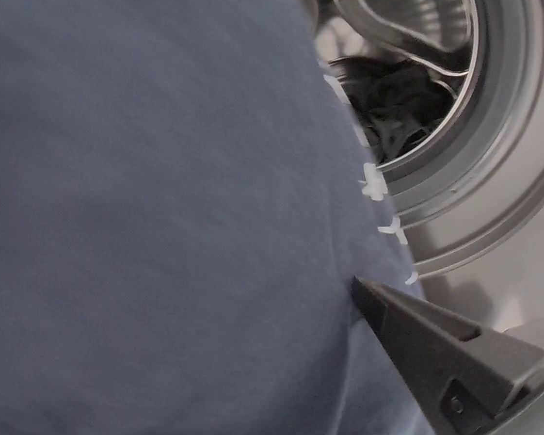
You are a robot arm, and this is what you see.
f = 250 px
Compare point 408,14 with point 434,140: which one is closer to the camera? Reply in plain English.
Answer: point 434,140
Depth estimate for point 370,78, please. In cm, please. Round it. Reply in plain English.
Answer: It's about 38 centimetres away.
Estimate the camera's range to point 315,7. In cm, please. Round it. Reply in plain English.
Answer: Its depth is about 33 centimetres.
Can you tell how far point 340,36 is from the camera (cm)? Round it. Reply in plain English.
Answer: I'd estimate 35 centimetres.
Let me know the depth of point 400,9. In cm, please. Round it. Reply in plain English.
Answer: Depth: 30 centimetres.
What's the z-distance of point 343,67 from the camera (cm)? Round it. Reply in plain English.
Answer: It's about 39 centimetres away.
